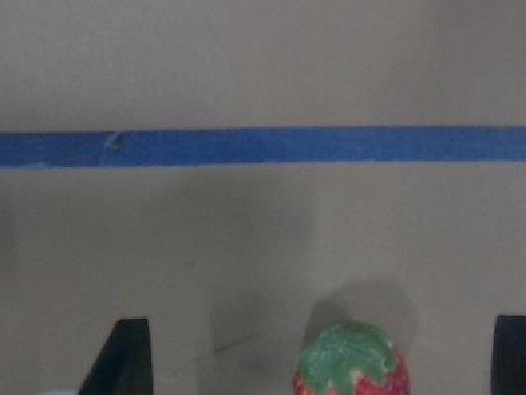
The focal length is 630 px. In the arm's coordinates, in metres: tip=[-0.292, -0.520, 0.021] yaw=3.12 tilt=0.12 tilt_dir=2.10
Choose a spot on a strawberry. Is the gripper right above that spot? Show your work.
Strawberry: at (352, 384)
Spot straight below the gripper: (316, 323)
Gap right in the picture ≈ 0.008 m
Gap up in the picture ≈ -0.010 m
Picture right, in the arm's axes = (cos(yaw), sin(yaw)) = (cos(3.12), sin(3.12)) = (-1.000, 0.022)
Picture up, in the arm's axes = (-sin(yaw), cos(yaw)) = (-0.022, -1.000)
Move = gap right × picture right + gap up × picture up = 0.008 × (-1.000, 0.022) + (-0.010) × (-0.022, -1.000) = (-0.008, 0.010) m
Target = tip + move = (-0.292, -0.520) + (-0.008, 0.010) = (-0.300, -0.510) m
Distance to move = √((-0.008)² + 0.010²) = 0.013 m
Lined up (within 0.02 m)? 0.013 < 0.02, so yes
